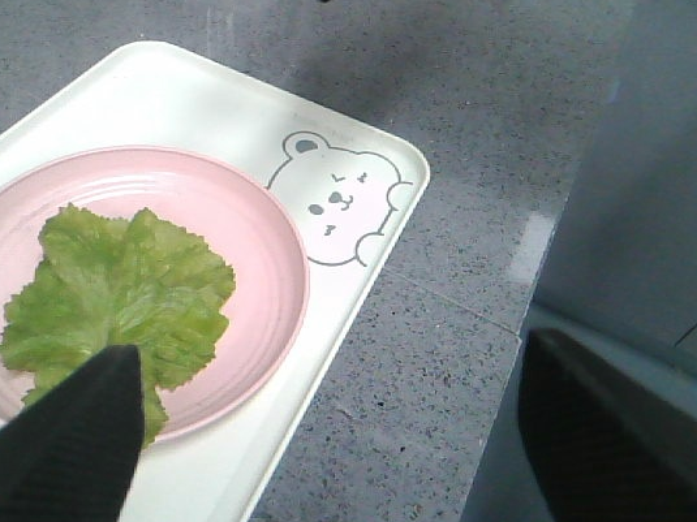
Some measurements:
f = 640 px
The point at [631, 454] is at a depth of 82 mm.
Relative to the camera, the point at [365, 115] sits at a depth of 497 mm.
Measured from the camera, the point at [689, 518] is 69 mm away.
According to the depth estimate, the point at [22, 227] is 369 mm from the camera.
